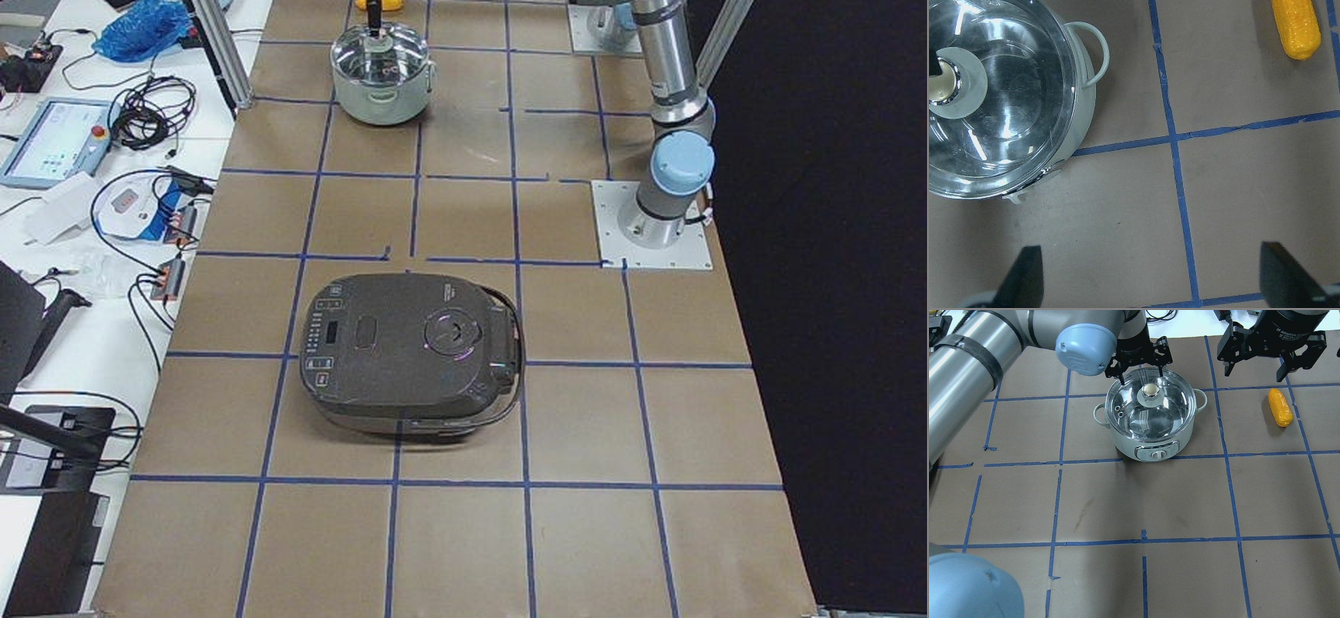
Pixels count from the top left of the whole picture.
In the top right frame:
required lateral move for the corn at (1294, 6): Right
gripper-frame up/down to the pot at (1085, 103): Up by 5.7 cm
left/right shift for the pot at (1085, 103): Left by 5.7 cm
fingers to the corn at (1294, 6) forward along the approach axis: 30.3 cm
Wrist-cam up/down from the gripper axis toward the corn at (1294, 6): Up
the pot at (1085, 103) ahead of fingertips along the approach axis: 26.7 cm
